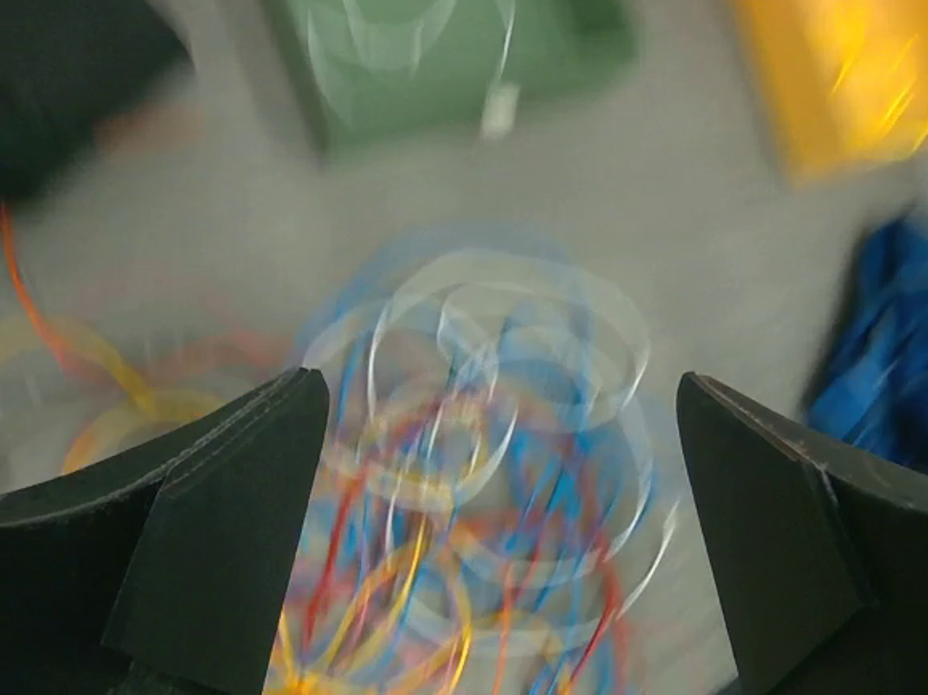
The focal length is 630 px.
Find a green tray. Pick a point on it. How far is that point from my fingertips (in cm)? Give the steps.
Where the fingertips would meet: pixel (501, 390), depth ~ 14.9 cm
Green tray: pixel (466, 20), depth ~ 37.6 cm
Ahead = object depth - fingertip depth = 37.6 - 14.9 = 22.7 cm
Right of the fingertips ~ -2.6 cm
Down from the fingertips ~ -19.4 cm
Total distance = sqrt(ahead**2 + right**2 + down**2) = sqrt(22.7**2 + (-2.6)**2 + (-19.4)**2) = 30.0 cm
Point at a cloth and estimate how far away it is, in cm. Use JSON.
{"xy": [925, 390], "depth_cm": 42.3}
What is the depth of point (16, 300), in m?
0.272
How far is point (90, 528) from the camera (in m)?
0.065
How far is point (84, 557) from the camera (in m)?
0.064
